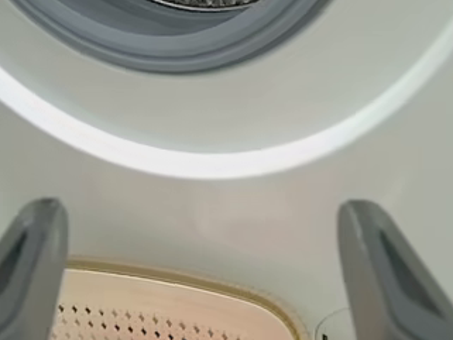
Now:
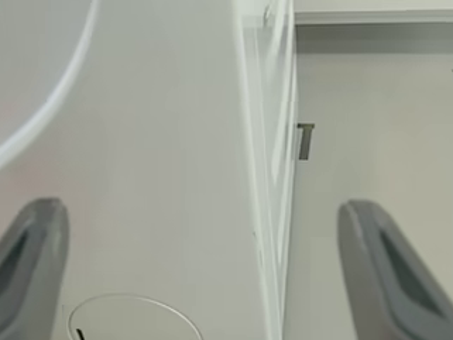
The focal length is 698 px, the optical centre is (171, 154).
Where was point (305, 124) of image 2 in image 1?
out of view
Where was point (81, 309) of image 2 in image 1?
[331, 317]
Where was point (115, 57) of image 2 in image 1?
out of view
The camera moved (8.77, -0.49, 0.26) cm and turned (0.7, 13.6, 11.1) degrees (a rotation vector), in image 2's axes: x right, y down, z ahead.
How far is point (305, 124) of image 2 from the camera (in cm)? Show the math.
In image 1: out of view, so can't triangulate
Depth by eye ~ 89.5 cm
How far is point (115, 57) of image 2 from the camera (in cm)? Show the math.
In image 1: out of view, so can't triangulate
Depth by eye ~ 38.4 cm
